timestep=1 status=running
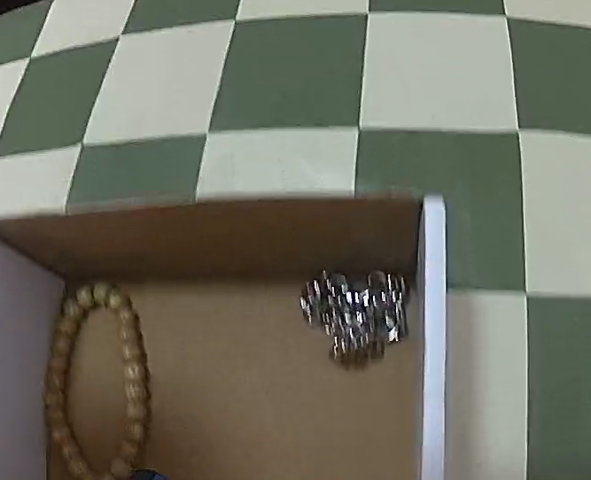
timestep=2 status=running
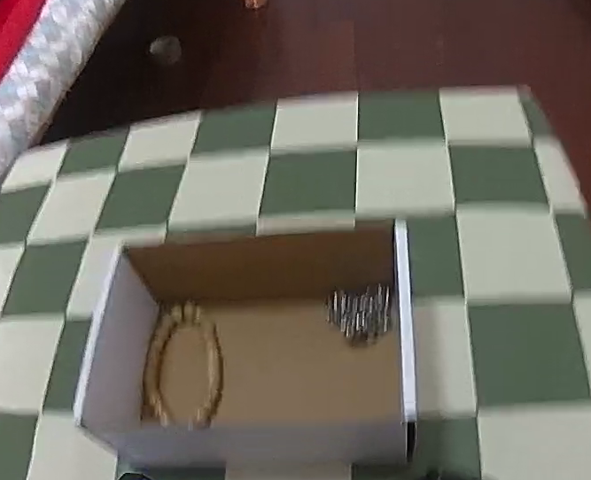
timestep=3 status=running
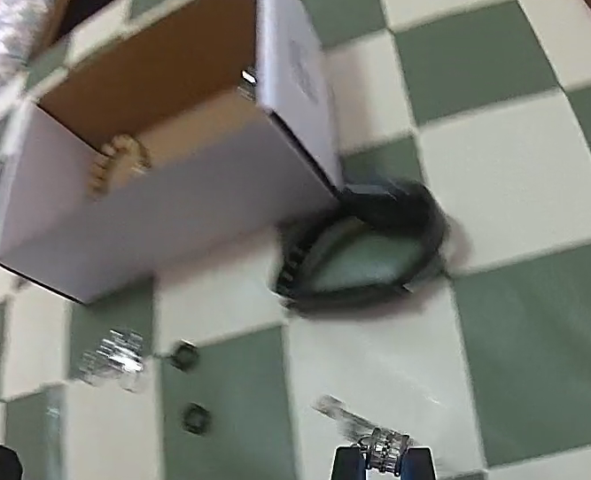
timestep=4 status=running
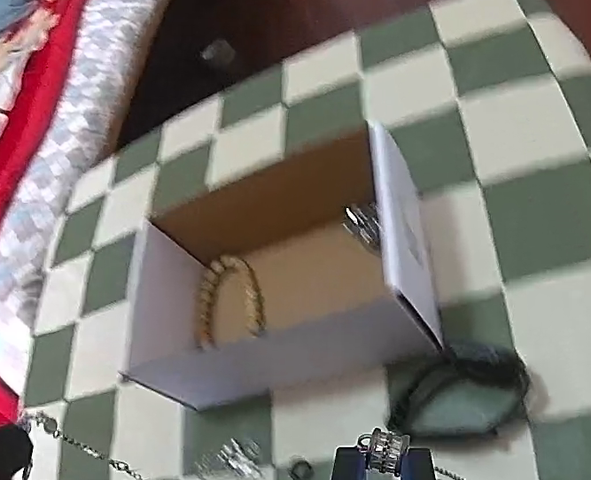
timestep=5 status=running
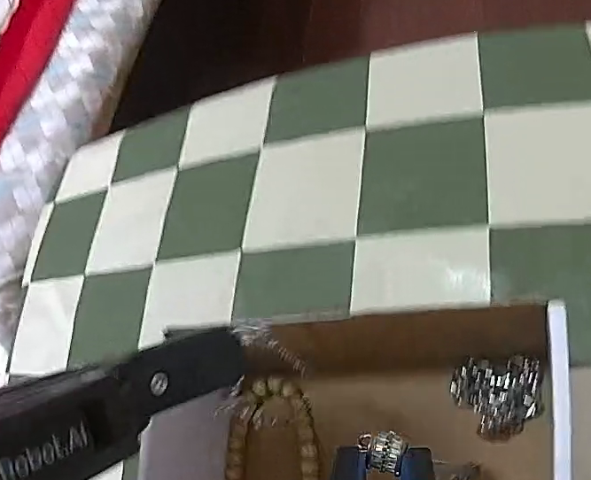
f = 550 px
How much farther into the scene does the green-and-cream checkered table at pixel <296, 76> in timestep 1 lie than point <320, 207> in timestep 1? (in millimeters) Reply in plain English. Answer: The distance from the camera to the green-and-cream checkered table at pixel <296, 76> in timestep 1 minus the distance to point <320, 207> in timestep 1 comes out to 102mm.
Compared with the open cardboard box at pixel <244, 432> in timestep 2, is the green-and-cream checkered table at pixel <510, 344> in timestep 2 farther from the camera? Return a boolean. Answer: True
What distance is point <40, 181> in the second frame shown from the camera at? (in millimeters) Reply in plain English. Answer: Point <40, 181> in the second frame shown lies at roughly 523mm from the camera.
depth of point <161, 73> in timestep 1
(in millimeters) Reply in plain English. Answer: Point <161, 73> in timestep 1 sits 297mm from the camera.
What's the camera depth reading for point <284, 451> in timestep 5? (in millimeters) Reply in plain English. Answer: In camera coordinates, point <284, 451> in timestep 5 has a depth of 272mm.
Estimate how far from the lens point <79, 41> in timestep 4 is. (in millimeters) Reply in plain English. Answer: The estimated depth of point <79, 41> in timestep 4 from the camera is 942mm.
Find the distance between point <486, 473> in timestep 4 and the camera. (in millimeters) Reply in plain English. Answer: The camera is separated from point <486, 473> in timestep 4 by 244mm.
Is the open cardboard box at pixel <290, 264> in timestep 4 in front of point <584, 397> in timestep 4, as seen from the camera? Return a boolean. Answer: False
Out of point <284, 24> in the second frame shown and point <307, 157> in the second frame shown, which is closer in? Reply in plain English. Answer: Weighing point <284, 24> in the second frame shown against point <307, 157> in the second frame shown for camera distance, the nearer is point <307, 157> in the second frame shown.
